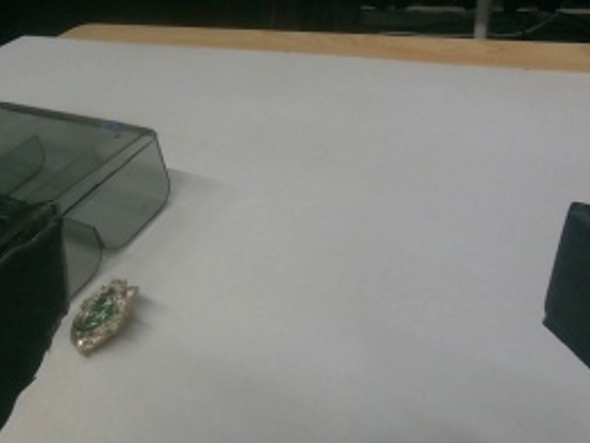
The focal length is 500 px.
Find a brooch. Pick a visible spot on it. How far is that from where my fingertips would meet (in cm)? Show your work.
Where the fingertips would meet: pixel (294, 221), depth: about 11.2 cm
Brooch: pixel (103, 314), depth: about 22.9 cm
Ahead = object depth - fingertip depth = 22.9 - 11.2 = 11.7 cm
Right of the fingertips: about -8.0 cm
Down from the fingertips: about 5.0 cm
Straight-line distance = sqrt(ahead^2 + right^2 + down^2) = sqrt(11.7^2 + (-8.0)^2 + 5.0^2) = 15.0 cm
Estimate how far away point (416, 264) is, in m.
0.24
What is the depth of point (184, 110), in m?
0.40
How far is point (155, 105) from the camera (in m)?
0.42
